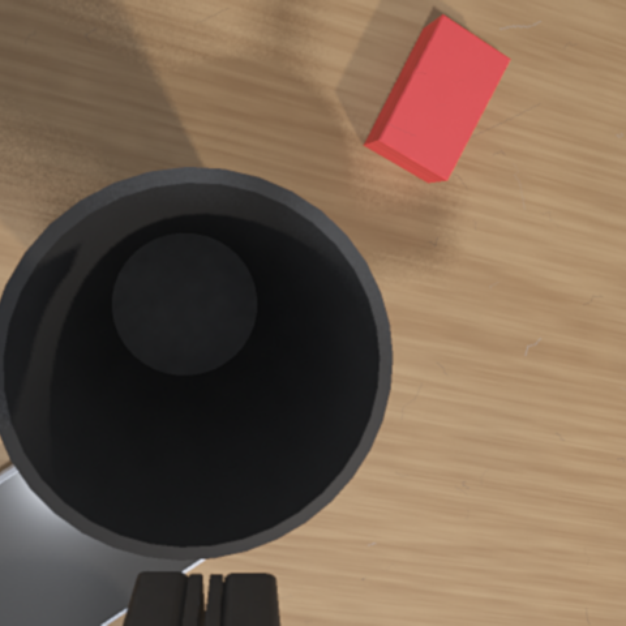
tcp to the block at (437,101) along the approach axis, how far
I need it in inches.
That'd be 6.0 inches.
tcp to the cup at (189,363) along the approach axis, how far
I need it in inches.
That'd be 4.6 inches.
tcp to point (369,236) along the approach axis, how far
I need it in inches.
That'd be 5.8 inches.
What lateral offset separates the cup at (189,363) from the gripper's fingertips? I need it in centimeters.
I'd say 2.0 centimeters left.
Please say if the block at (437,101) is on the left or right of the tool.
Going by the photo, right.
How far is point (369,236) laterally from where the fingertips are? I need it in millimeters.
It comes to 47 millimeters right.
